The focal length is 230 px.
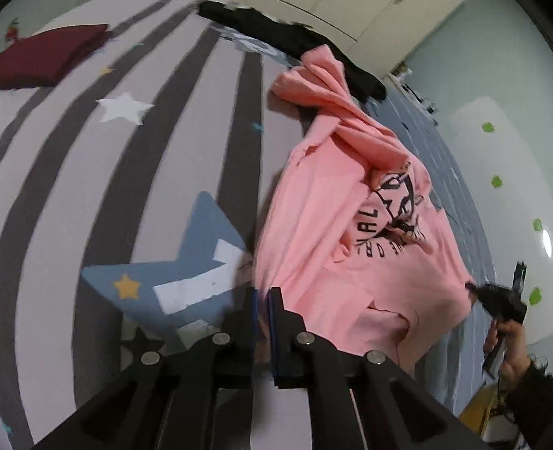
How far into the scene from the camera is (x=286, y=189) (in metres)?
0.193

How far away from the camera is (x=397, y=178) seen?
0.237m

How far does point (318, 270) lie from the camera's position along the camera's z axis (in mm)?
175

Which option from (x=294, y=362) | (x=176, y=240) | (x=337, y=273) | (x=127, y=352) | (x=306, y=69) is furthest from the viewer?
(x=306, y=69)

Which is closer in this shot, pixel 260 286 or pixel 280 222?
pixel 260 286

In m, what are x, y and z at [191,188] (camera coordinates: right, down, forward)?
(-0.071, -0.031, 0.179)

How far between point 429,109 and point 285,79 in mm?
1483

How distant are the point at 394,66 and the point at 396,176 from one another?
1.802 m

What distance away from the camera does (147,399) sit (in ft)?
0.145

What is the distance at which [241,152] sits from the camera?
22.2cm

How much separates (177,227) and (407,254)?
23.4cm

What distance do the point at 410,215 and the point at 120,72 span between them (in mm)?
404

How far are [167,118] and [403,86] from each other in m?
1.763

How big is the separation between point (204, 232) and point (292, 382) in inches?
5.10

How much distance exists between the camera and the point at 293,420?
0.430ft

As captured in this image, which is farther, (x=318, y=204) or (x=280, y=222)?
(x=318, y=204)

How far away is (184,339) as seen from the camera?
131 mm

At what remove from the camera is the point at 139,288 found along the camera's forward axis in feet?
0.425

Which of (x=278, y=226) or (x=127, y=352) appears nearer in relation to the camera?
(x=127, y=352)

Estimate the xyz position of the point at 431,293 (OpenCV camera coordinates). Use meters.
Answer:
(0.164, 0.070, 0.191)

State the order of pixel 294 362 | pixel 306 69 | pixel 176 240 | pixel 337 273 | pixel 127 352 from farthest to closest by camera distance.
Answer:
pixel 306 69, pixel 337 273, pixel 176 240, pixel 127 352, pixel 294 362

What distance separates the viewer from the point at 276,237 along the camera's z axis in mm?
164

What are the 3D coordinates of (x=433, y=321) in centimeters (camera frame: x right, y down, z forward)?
(16.2, 9.6, 17.7)
